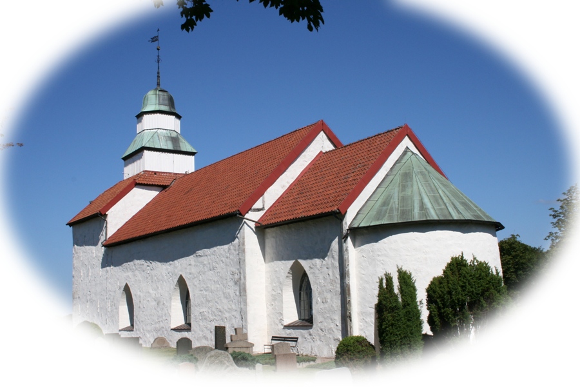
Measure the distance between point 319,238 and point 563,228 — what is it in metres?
19.5

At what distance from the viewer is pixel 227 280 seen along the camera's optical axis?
58.6 feet

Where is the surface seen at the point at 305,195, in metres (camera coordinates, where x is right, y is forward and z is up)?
(0.49, 17.38, -0.05)

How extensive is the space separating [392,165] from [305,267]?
4.01 meters

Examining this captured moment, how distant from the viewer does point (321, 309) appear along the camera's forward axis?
51.0 feet

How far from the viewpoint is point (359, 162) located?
16.8 meters

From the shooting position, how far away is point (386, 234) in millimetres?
14711

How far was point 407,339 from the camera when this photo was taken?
11375mm

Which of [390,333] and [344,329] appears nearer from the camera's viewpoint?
[390,333]

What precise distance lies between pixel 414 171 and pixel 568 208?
18547 millimetres

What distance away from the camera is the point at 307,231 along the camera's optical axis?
16.2 metres

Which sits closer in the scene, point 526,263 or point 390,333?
point 390,333

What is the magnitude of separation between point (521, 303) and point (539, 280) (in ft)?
21.4

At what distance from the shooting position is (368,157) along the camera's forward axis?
16766 mm

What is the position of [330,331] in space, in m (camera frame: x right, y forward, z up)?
(1.10, 15.14, -3.71)

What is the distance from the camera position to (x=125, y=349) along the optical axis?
1656 centimetres

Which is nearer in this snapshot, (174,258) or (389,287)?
(389,287)

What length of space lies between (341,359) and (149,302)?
11795 millimetres

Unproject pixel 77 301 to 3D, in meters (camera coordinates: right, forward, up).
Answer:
(-10.57, 27.89, -5.36)

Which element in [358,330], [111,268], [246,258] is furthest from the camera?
[111,268]

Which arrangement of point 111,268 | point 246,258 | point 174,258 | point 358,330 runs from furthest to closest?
1. point 111,268
2. point 174,258
3. point 246,258
4. point 358,330

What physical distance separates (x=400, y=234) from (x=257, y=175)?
6.25 meters

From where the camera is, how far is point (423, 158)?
1762cm
